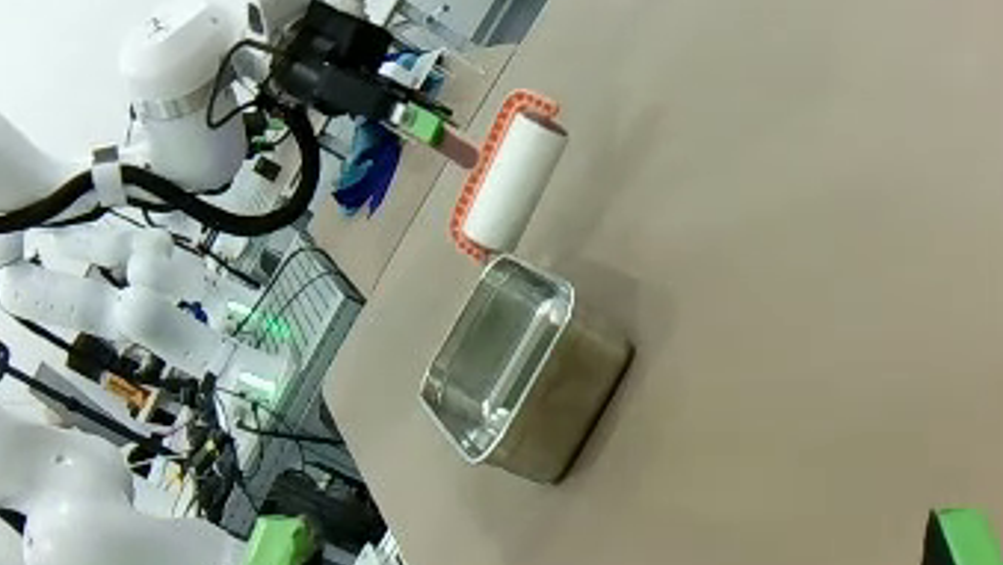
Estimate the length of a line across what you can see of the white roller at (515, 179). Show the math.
Actual size ≈ 9.8 cm
Edges: (484, 245), (541, 125)
Apparent size = √((541 − 484)² + (245 − 125)²) = 133 px
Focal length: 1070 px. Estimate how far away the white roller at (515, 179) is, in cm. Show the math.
Depth = focal length × actual size / apparent size = 1070 × 9.8 / 133 = 78.8 cm
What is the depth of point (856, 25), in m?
0.652
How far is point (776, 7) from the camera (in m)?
0.758
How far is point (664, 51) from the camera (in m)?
0.890
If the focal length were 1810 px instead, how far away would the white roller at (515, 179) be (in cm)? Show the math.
Depth = focal length × actual size / apparent size = 1810 × 9.8 / 133 = 133.4 cm
